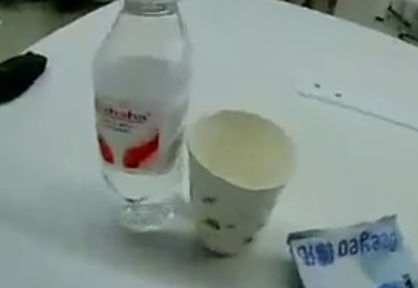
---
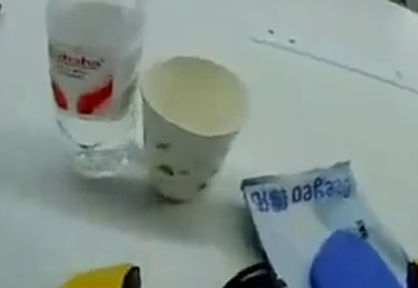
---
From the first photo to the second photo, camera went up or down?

Down

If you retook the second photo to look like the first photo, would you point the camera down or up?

Up

